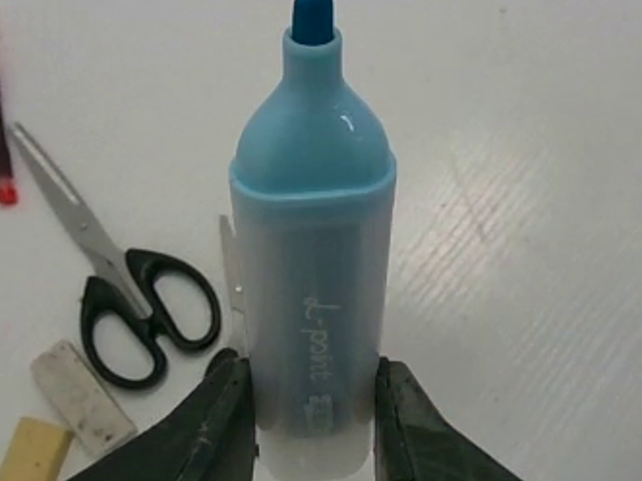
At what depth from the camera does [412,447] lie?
95mm

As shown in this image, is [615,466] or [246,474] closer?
[246,474]

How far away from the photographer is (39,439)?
12.73 inches

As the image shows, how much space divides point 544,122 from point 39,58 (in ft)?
0.860

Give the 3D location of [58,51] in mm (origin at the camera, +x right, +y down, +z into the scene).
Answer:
(-137, -98, 404)

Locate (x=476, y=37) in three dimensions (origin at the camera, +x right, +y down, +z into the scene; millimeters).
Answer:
(82, -106, 402)

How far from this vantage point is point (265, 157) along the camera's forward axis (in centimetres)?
10.0

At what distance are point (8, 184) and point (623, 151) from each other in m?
0.304

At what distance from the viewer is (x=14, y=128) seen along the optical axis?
38.6 cm

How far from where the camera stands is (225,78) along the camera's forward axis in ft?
1.301

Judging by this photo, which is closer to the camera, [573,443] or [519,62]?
[573,443]

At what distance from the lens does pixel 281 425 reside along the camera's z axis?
13.8cm

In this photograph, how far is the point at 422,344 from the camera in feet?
1.134

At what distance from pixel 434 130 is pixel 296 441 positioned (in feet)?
0.881

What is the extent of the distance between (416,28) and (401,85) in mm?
36

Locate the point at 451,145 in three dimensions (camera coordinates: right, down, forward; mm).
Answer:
(65, -47, 381)

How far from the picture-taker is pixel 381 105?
0.390 m

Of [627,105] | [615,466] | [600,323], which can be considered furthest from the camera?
[627,105]

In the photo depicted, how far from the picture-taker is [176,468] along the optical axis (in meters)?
0.090

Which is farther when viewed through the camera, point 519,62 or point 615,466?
point 519,62

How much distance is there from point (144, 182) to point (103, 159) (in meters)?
0.025

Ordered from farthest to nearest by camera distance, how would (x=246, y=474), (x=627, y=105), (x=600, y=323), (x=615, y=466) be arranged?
(x=627, y=105) > (x=600, y=323) > (x=615, y=466) > (x=246, y=474)

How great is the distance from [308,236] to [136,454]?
0.121 ft
